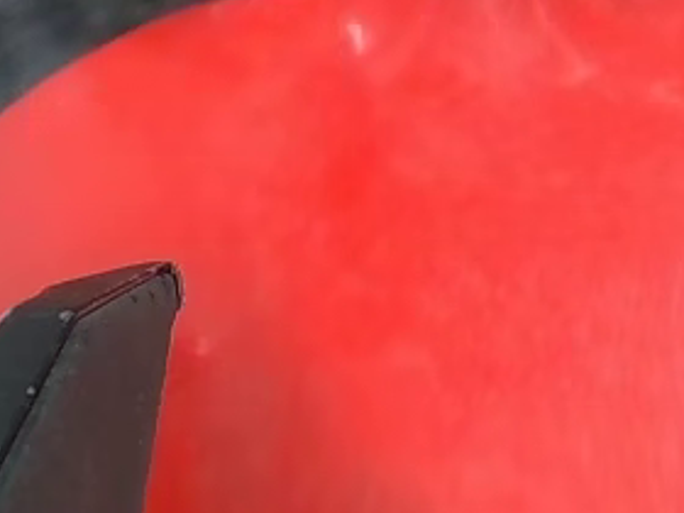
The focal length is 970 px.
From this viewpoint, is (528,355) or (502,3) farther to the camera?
(502,3)

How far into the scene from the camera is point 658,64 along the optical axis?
12.0 centimetres

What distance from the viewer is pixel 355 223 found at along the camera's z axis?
12.0 centimetres

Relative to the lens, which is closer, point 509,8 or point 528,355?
point 528,355

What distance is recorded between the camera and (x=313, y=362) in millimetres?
110

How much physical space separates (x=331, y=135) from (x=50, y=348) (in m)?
0.062

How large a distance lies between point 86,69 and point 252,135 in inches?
1.17

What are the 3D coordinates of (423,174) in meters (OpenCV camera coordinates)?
(0.010, -0.010, 0.122)

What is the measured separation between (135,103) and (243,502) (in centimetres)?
6.2

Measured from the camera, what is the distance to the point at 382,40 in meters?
0.134

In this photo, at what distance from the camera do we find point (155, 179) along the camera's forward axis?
13.1 centimetres

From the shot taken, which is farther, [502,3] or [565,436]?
[502,3]

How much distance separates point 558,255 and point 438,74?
33 mm

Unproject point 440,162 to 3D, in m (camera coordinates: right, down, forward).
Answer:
(0.013, -0.012, 0.122)

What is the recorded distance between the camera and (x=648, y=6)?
12.4cm

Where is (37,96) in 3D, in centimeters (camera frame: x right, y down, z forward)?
(-4.4, -2.3, 14.2)

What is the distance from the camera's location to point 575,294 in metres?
0.108

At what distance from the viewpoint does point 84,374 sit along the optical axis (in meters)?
0.078

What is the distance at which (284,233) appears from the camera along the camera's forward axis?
0.121m
